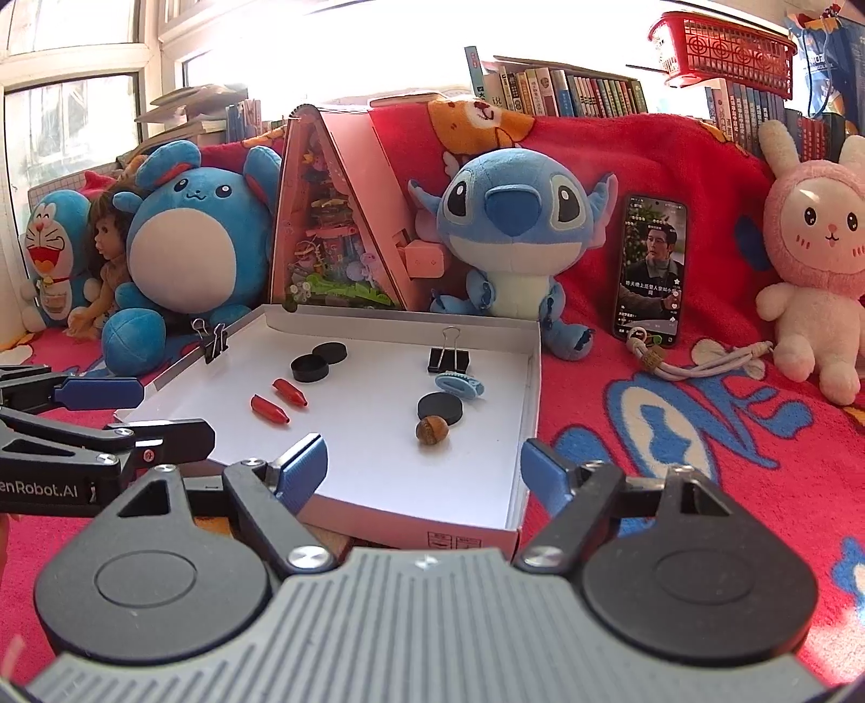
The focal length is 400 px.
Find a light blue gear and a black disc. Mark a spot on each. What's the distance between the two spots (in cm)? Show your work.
Light blue gear: pixel (458, 385), depth ≈ 31.4 cm
Black disc: pixel (441, 409), depth ≈ 29.5 cm
Difference in the image plane ≈ 2.1 cm
Depth difference = 31.4 - 29.5 = 1.9 cm
Total distance = √(difference in the image plane² + depth difference²) = √(2.1² + 1.9²) = 2.8 cm
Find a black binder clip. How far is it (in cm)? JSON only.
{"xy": [447, 357], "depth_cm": 35.1}
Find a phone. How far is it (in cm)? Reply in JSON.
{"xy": [652, 271], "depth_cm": 38.1}
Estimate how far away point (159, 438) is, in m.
0.139
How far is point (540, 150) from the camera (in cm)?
40.4
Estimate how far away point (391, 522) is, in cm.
18.3
